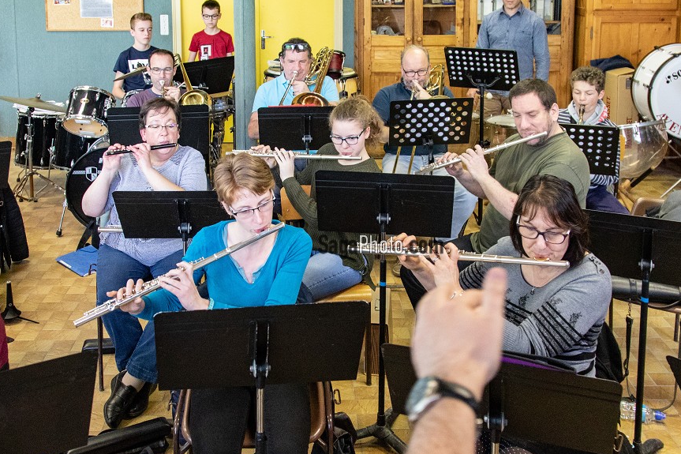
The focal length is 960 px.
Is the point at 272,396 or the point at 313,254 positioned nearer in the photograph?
the point at 272,396

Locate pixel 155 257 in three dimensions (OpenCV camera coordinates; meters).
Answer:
(-0.80, 0.13, 4.21)

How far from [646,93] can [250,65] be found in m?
3.28

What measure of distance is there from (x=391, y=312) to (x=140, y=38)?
403 cm

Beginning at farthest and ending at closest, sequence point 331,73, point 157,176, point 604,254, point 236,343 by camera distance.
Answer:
point 331,73 → point 157,176 → point 604,254 → point 236,343

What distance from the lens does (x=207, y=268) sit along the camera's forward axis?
3381 millimetres

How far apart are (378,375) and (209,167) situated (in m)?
3.69

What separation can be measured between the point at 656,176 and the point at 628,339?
4.58 meters

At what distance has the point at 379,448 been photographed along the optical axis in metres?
3.81

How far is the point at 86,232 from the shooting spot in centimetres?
519

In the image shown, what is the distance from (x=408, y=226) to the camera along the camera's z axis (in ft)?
12.5

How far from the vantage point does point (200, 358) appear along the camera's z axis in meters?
2.66

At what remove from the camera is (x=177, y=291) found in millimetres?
3120

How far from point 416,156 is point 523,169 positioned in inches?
56.4

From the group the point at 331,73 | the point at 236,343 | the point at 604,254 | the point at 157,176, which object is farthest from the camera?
the point at 331,73

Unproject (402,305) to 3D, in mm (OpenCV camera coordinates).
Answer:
(348, 446, 5416)

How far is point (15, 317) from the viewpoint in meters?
5.16

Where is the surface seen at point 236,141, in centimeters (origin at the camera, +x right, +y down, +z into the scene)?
(-75, -61, 698)

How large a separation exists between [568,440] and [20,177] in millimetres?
6618

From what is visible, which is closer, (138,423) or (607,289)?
(607,289)

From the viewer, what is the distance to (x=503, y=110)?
767 centimetres

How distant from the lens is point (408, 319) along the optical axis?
5.11m

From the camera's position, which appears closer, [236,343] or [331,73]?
[236,343]
